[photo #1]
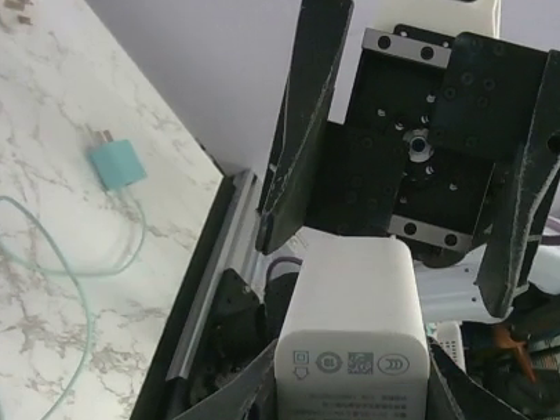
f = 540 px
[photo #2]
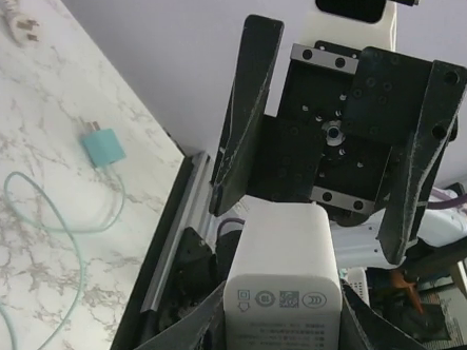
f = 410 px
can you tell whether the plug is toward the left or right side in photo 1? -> left
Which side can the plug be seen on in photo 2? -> left
